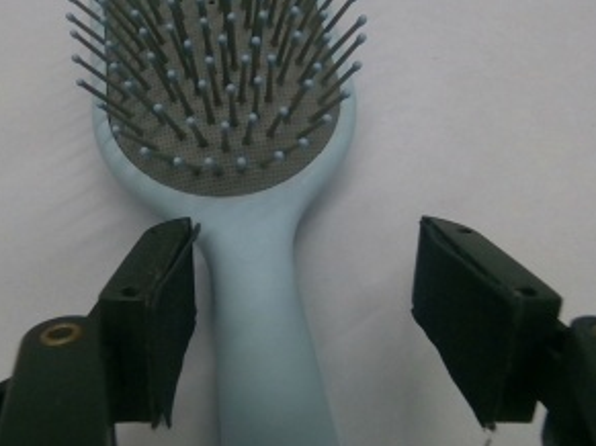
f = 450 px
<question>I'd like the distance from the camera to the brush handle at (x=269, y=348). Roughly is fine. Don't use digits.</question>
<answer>eighty-five millimetres</answer>
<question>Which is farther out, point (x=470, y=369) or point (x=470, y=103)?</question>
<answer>point (x=470, y=103)</answer>
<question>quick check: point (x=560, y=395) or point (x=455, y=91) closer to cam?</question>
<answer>point (x=560, y=395)</answer>
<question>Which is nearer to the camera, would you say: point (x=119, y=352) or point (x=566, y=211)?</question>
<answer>point (x=119, y=352)</answer>
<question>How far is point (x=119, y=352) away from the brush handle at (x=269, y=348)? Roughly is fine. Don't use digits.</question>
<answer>thirty millimetres</answer>
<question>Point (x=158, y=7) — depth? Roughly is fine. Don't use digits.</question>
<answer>ninety-nine millimetres</answer>
